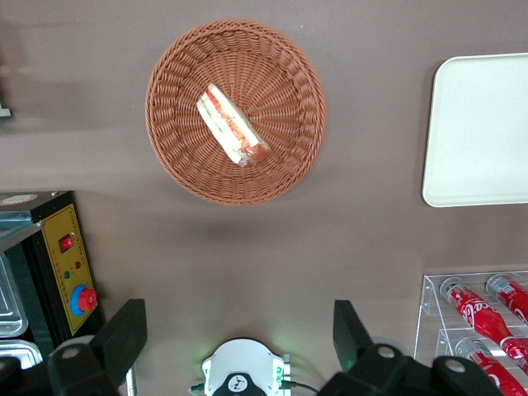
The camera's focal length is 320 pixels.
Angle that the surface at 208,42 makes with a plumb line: 29 degrees
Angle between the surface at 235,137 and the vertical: 50 degrees
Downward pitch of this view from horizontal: 72 degrees
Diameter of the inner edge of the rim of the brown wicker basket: 27.5 centimeters
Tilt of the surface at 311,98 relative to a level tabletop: 64 degrees
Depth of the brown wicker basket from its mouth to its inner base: 4.5 centimeters
